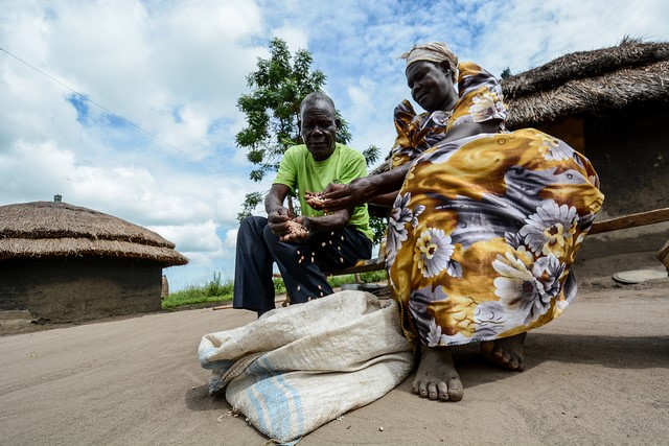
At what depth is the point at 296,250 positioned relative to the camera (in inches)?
85.4

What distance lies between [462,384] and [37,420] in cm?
167

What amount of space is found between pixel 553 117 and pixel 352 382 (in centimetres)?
448

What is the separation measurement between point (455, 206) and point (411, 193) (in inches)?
7.2

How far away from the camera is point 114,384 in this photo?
1854 mm

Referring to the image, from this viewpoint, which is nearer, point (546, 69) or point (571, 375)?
point (571, 375)

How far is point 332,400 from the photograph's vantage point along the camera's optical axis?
117 cm

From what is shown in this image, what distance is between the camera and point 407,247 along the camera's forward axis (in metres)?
1.46

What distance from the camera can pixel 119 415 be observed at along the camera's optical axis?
4.64ft

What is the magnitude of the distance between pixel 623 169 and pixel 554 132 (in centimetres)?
89

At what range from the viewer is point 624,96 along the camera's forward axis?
4.14 m

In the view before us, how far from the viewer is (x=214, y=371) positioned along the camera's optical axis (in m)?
1.45

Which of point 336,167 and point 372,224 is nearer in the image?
point 336,167

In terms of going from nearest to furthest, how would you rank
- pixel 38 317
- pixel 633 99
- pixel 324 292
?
pixel 324 292, pixel 633 99, pixel 38 317

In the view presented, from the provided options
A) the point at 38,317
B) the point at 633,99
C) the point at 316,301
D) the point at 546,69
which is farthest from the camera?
the point at 38,317

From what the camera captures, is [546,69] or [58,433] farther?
[546,69]

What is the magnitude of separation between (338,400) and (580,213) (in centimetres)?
115

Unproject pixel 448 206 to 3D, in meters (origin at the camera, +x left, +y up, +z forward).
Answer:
(-0.43, 0.06, 1.38)

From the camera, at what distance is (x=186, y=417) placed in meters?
1.32

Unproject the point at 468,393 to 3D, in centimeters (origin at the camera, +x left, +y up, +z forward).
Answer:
(-45, -58, 123)

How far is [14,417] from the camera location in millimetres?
1533

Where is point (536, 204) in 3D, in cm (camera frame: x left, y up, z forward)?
(-76, 7, 137)

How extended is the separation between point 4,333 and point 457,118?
8.46 meters
